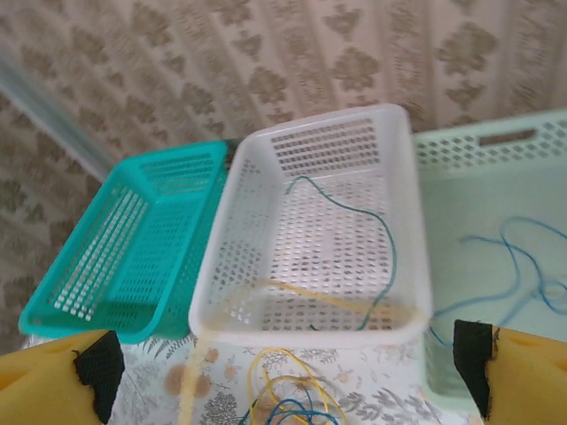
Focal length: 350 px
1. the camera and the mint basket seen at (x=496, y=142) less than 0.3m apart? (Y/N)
N
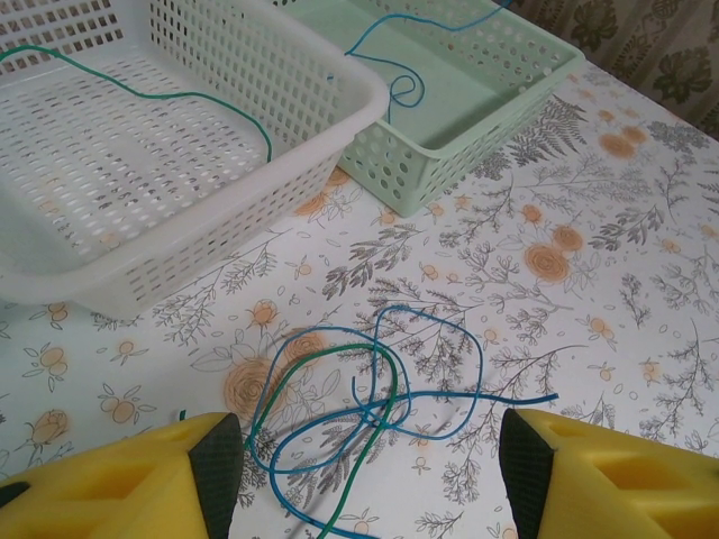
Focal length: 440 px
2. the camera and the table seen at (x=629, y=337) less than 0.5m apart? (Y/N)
Y
